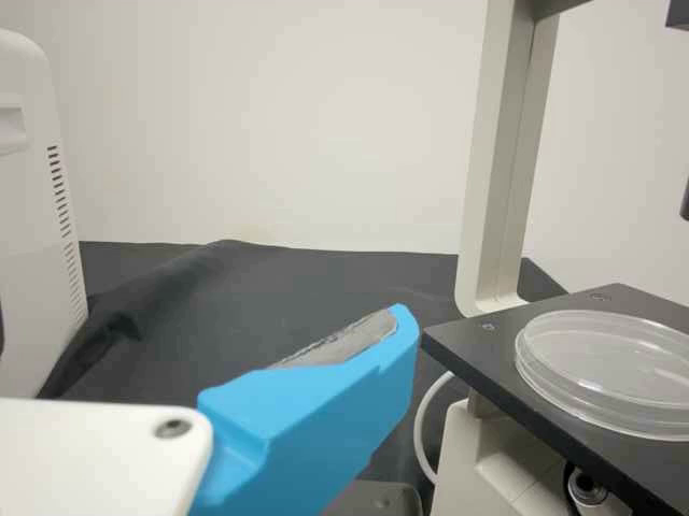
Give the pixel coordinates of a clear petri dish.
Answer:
(608, 366)

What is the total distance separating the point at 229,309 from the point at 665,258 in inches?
29.87

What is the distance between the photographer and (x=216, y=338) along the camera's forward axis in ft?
1.832

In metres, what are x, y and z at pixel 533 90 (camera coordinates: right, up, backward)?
(0.121, 0.105, -0.296)

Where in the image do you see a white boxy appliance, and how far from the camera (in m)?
[33, 215], 0.450 m

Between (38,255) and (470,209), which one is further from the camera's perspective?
(38,255)

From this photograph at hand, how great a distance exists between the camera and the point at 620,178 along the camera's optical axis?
79.6 cm

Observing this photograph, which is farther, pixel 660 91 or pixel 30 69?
pixel 660 91

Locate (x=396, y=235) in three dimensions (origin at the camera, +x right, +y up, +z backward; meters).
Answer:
(0.108, 0.044, -0.892)

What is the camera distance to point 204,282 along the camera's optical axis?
696 mm

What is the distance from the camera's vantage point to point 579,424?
7.38 inches

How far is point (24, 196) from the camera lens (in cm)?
43.4

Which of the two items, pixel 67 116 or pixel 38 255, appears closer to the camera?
pixel 38 255

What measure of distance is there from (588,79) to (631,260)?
0.331 meters

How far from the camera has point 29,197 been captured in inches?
17.41

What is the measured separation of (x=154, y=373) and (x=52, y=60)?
0.647 m

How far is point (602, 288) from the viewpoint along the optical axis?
1.052 feet

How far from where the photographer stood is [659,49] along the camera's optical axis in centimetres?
71.6

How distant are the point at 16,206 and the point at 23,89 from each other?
114mm
